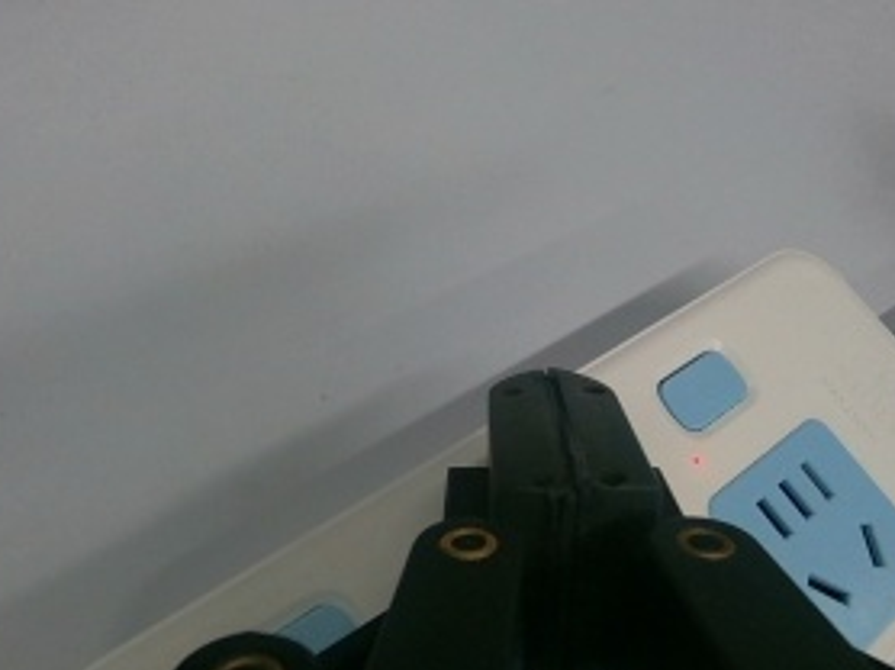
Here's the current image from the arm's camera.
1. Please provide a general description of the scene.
A dark gripper with its jaws closed extends into the view from the bottom edge. Behind it, a white power strip with light blue buttons and a socket panel lies diagonally against a plain grey background. Soft shadows fall alongside the strip.
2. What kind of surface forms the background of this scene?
A plain, pale grey surface
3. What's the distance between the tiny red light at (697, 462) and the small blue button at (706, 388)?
15 mm
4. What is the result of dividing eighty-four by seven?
Eighty-four divided by seven is twelve.
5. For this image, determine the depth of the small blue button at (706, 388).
129 mm
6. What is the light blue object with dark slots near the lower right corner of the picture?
It is an electrical socket panel.
